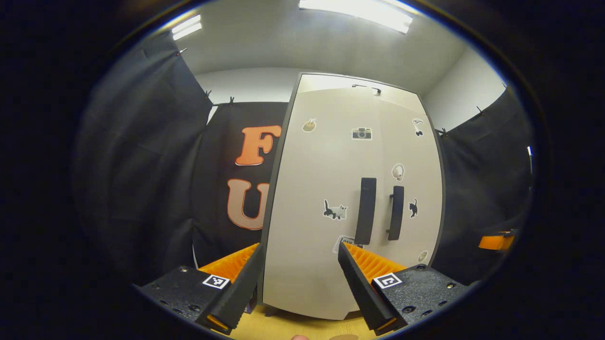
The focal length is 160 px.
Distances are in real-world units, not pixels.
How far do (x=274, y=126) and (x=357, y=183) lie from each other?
0.808m

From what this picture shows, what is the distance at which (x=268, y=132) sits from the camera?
95.6 centimetres

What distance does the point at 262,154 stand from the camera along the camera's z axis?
91.0cm

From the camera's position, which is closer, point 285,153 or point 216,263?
point 216,263

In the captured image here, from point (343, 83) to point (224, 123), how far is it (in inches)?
34.99

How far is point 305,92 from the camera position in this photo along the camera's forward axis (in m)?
0.460

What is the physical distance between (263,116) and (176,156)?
65.6cm

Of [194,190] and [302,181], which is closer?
[302,181]

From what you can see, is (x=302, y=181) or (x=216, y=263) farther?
(x=302, y=181)

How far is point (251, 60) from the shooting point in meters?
1.646

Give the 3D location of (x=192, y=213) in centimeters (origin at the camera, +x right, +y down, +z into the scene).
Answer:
(-68.5, 30.3, 73.0)

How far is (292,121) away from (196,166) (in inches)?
30.75

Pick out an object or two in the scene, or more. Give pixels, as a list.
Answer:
- cabinet (354, 198)

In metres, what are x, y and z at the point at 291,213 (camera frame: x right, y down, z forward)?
(-0.023, 0.109, 0.323)

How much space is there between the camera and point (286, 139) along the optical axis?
1.283 ft

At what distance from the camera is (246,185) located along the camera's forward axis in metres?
0.853

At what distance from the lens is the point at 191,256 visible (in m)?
0.626

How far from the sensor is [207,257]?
0.681 m
